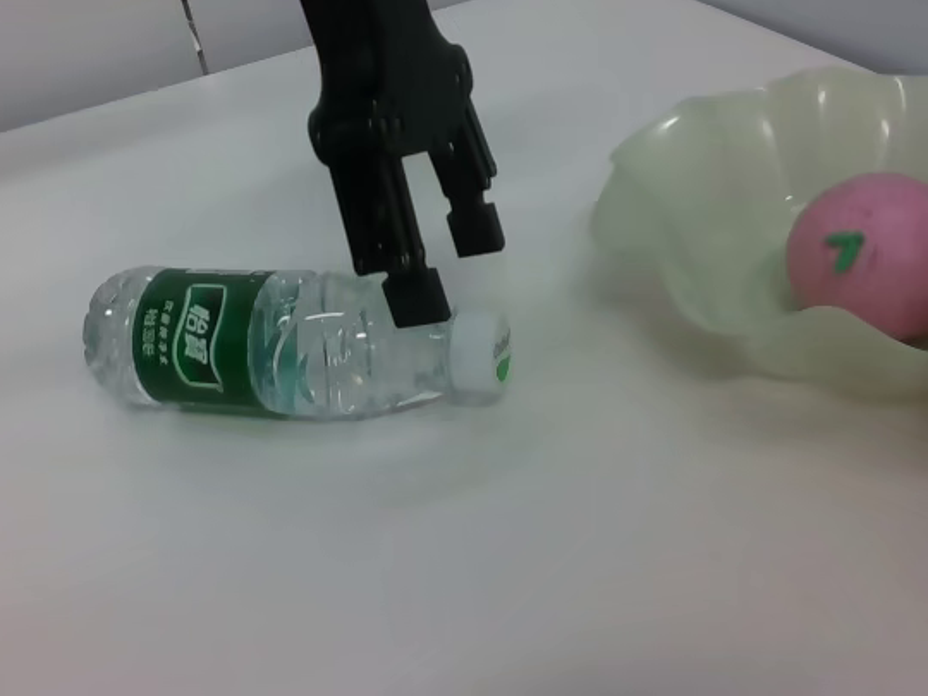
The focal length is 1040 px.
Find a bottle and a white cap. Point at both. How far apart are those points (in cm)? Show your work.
Bottle: pixel (303, 344), depth ≈ 40.8 cm
White cap: pixel (478, 334), depth ≈ 39.7 cm
Offset in the image plane ≈ 6.8 cm
Depth offset = 40.8 - 39.7 = 1.1 cm
Total distance = √(offset in the image plane² + depth offset²) = √(6.8² + 1.1²) = 6.9 cm
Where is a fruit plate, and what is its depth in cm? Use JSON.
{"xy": [708, 188], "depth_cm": 48.5}
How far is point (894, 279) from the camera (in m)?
0.382
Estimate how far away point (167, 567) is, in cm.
38.0
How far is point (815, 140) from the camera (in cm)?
49.5
